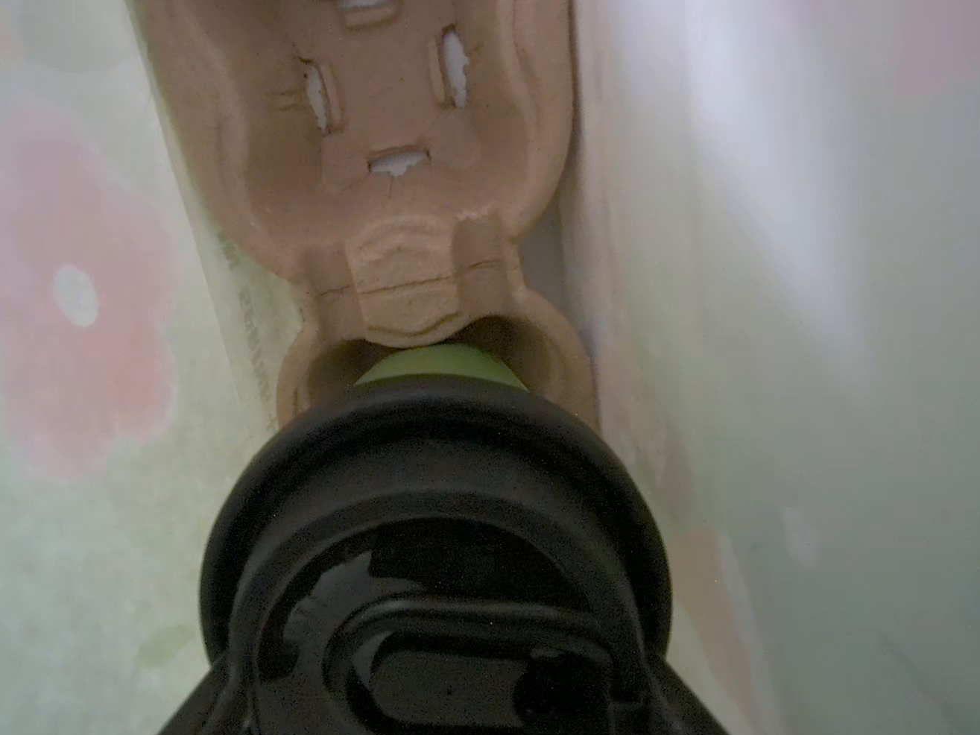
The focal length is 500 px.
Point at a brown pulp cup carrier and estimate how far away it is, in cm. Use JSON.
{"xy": [314, 31], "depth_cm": 14.3}
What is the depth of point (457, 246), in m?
0.133
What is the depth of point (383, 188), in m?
0.146
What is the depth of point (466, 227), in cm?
13.2
